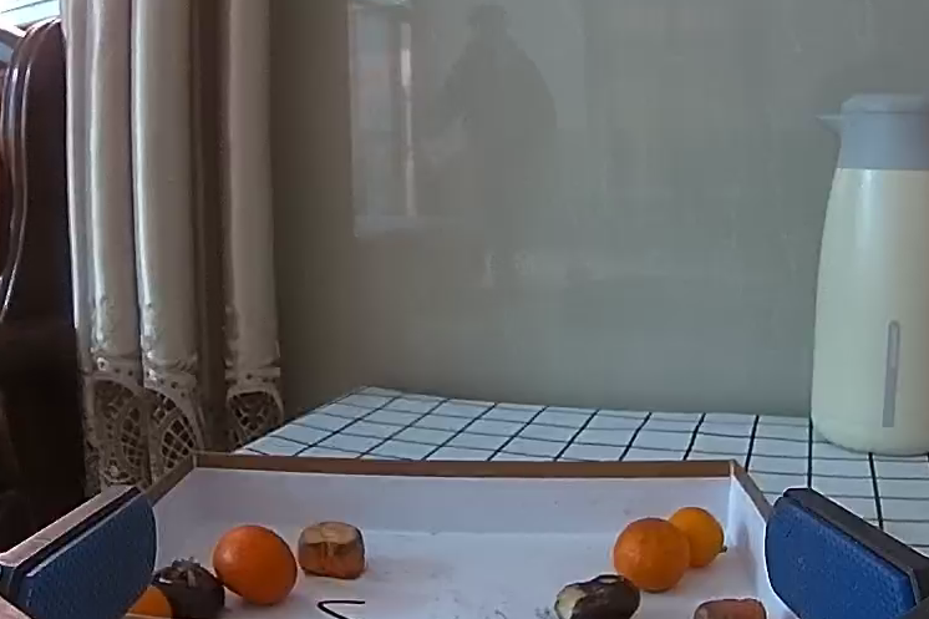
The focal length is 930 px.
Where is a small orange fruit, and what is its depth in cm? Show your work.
Location: (253, 561)
Edge pixels: (225, 534), (286, 595)
Apparent size = sqrt((286 - 225)^2 + (595 - 534)^2) = 86 px
Actual size: about 4.3 cm
Depth = focal length * actual size / apparent size = 930 * 4.3 / 86 = 46.5 cm
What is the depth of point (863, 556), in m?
0.106
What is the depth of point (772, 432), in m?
0.731
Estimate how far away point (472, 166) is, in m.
0.882
